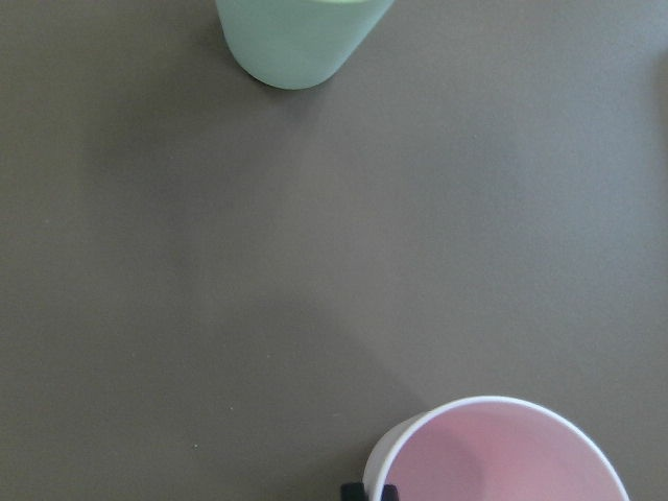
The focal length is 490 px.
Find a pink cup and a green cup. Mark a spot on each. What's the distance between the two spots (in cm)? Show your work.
Pink cup: at (476, 448), depth ≈ 21.0 cm
Green cup: at (290, 44), depth ≈ 17.3 cm
Difference across the image ≈ 17.6 cm
Depth difference = 21.0 - 17.3 = 3.7 cm
Total distance = sqrt(difference across the image^2 + depth difference^2) = sqrt(17.6^2 + 3.7^2) = 18.0 cm
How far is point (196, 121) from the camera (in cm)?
21.2
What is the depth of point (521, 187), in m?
0.244
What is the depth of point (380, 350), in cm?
21.9
